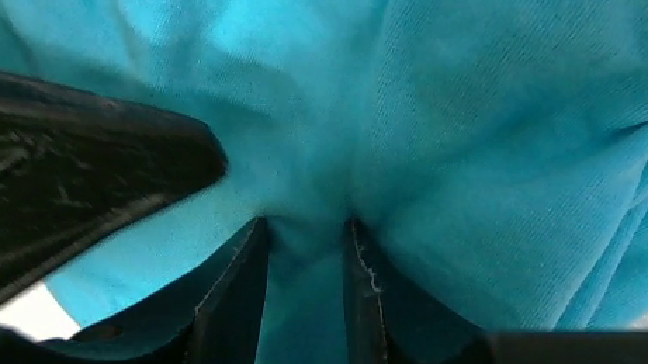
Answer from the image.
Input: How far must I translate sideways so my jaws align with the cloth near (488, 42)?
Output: From here, 1.3 in to the right.
